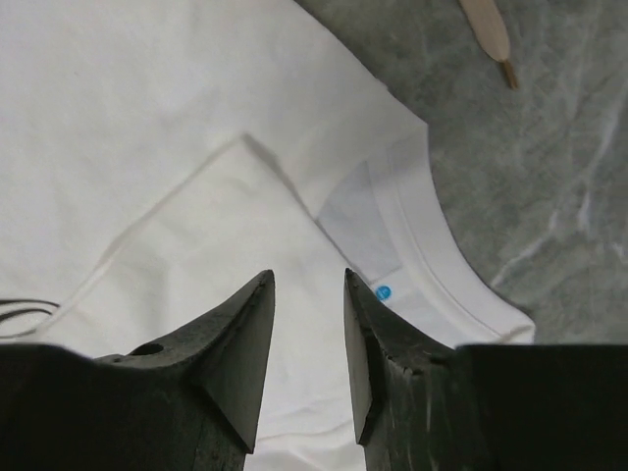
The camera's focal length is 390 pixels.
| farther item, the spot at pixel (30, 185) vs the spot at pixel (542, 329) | the spot at pixel (542, 329) |
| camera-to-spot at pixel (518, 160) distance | 18.2 cm |
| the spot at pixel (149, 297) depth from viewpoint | 20.6 cm |
